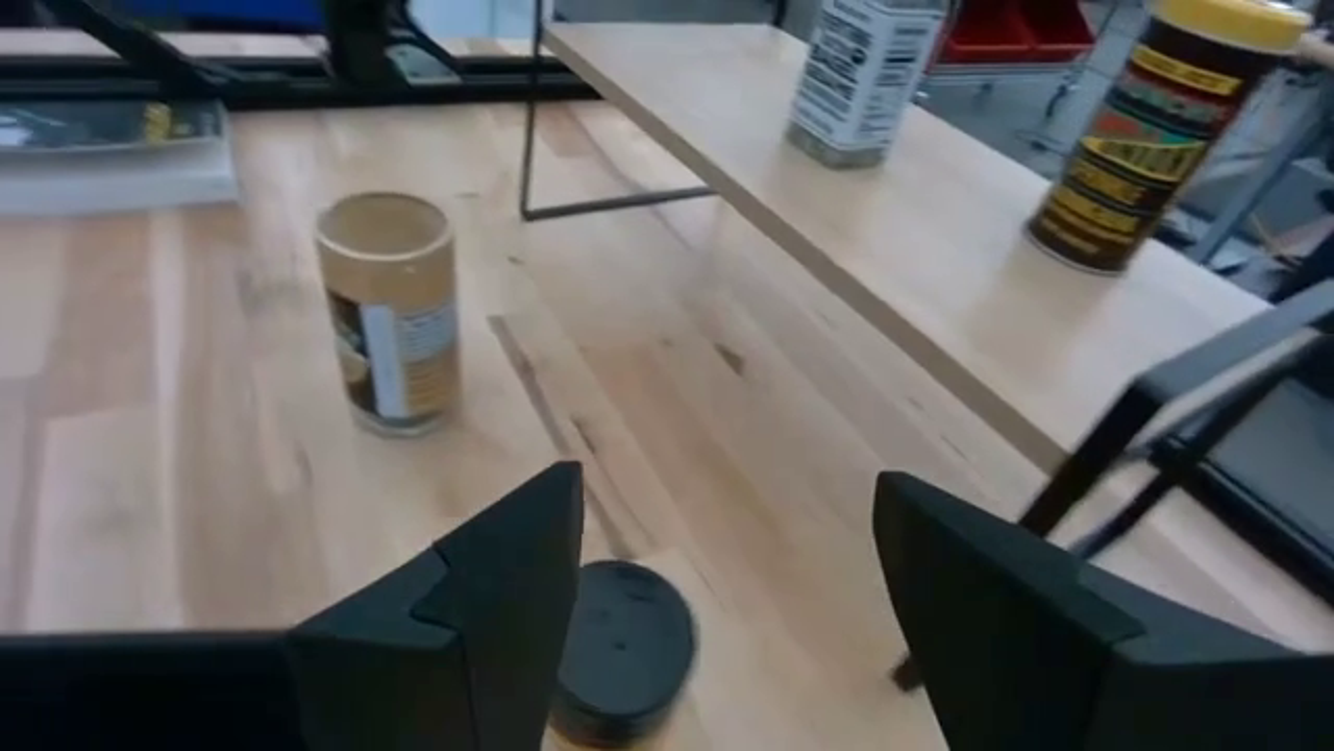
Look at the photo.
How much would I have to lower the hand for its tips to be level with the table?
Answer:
20 centimetres
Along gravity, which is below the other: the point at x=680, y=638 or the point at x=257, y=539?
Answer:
the point at x=257, y=539
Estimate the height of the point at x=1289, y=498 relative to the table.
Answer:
2 centimetres
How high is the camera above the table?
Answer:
28 centimetres
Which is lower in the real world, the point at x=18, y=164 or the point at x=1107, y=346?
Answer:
the point at x=18, y=164
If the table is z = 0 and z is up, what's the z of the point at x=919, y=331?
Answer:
15 centimetres
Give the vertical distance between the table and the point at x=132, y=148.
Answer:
2 centimetres
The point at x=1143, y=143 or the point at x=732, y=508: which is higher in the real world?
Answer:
the point at x=1143, y=143
